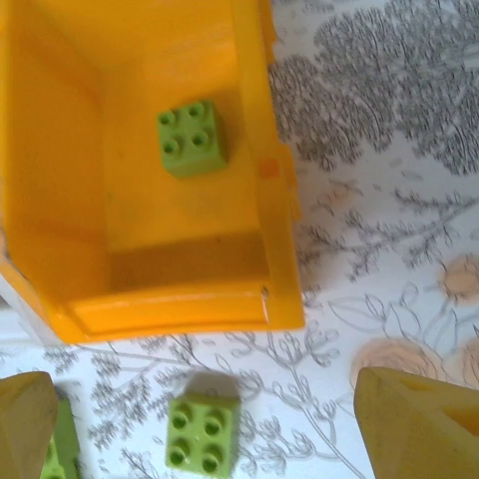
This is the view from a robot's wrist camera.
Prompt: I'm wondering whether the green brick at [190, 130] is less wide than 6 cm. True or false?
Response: True

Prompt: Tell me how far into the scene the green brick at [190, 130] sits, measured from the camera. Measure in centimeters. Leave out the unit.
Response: 20.1

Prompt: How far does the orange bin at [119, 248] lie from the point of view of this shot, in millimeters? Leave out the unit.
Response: 226

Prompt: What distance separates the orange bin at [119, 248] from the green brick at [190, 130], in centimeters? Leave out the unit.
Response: 7.9

